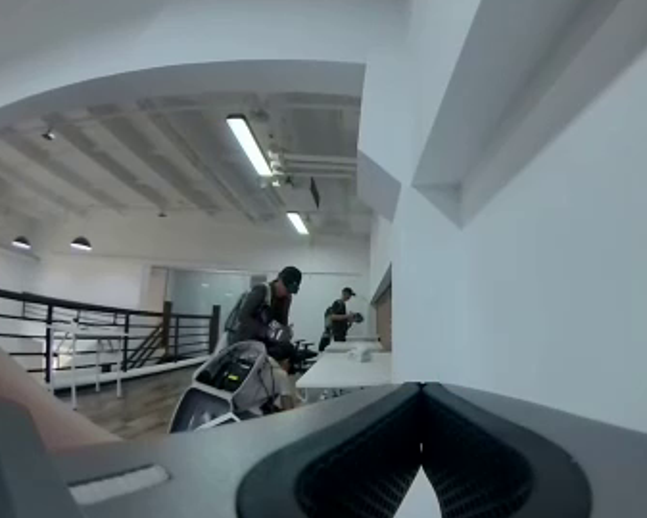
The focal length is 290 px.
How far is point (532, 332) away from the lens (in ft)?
1.360

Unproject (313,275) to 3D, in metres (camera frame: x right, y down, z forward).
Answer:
(-0.202, 0.331, 6.053)

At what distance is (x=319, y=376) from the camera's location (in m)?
1.401

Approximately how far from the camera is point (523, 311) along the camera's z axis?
0.449m

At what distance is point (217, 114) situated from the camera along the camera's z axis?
3.161 meters

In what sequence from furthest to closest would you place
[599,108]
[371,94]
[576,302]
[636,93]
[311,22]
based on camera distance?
[311,22], [371,94], [576,302], [599,108], [636,93]

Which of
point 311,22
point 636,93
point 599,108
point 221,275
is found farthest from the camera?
point 221,275

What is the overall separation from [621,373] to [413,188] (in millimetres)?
757

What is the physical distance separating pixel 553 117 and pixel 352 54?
105.1 cm

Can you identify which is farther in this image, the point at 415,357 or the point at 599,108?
the point at 415,357

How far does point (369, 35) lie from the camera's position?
112.5 cm

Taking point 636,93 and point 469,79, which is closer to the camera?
point 636,93

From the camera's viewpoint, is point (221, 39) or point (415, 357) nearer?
point (415, 357)

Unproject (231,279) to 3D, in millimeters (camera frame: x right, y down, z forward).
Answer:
(-2026, 439, 6597)

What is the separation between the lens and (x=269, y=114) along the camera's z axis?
2.848 meters

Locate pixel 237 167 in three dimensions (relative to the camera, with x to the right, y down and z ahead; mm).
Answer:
(-1333, -1336, 4392)

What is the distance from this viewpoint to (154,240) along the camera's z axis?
6.657 meters

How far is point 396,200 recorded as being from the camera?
3.322 ft

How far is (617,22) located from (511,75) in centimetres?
22.0

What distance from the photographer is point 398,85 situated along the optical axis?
972 millimetres

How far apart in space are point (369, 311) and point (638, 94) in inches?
225.56

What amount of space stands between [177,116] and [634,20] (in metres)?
3.958

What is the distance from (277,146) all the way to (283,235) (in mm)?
2979
